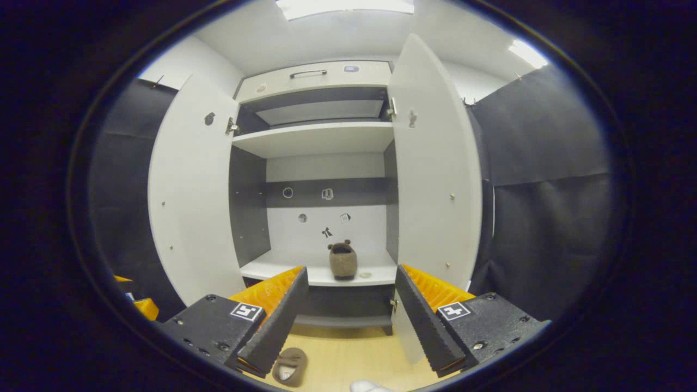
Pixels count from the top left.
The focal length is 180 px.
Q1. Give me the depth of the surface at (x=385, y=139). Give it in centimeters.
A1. 52.3 cm.

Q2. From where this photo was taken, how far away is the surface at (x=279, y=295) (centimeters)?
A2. I'd say 9.3 cm.

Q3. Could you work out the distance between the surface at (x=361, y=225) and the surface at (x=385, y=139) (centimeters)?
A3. I'd say 37.2 cm.

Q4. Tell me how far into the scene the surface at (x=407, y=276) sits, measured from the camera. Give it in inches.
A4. Somewhere near 4.5 in.

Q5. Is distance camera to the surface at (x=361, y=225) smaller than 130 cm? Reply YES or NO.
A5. YES

